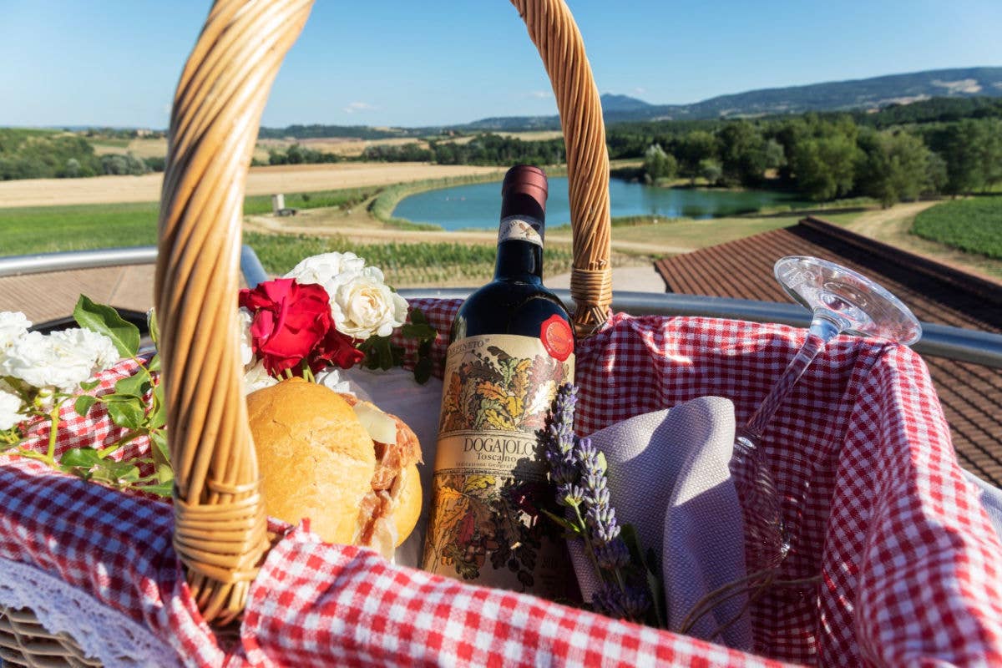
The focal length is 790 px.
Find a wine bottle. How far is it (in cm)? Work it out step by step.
Pixel: (503, 415)
Edges: (491, 586), (521, 165)
Size in pixels = √((521 - 491)² + (586 - 165)²) = 422 px
True size ≈ 24.1 cm
Depth = focal length × true size / size in pixels = 790 × 24.1 / 422 = 45.1 cm
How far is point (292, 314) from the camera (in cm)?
48.8
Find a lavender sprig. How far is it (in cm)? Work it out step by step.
Pixel: (592, 513)
Edges: (558, 387), (638, 622)
Size in pixels = √((638 - 558)² + (622 - 387)²) = 248 px
True size ≈ 12.7 cm
Depth = focal length × true size / size in pixels = 790 × 12.7 / 248 = 40.5 cm
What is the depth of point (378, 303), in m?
0.516
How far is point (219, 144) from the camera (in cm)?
27.1
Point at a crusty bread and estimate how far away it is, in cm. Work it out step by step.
Pixel: (332, 466)
Edges: (249, 396), (411, 530)
Size in pixels = √((411 - 249)² + (530 - 396)²) = 210 px
True size ≈ 11.1 cm
Depth = focal length × true size / size in pixels = 790 × 11.1 / 210 = 41.8 cm
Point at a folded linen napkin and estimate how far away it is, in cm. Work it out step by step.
Pixel: (680, 507)
Edges: (657, 411), (710, 639)
Size in pixels = √((710 - 657)² + (639 - 411)²) = 234 px
True size ≈ 13.0 cm
Depth = focal length × true size / size in pixels = 790 × 13.0 / 234 = 43.9 cm
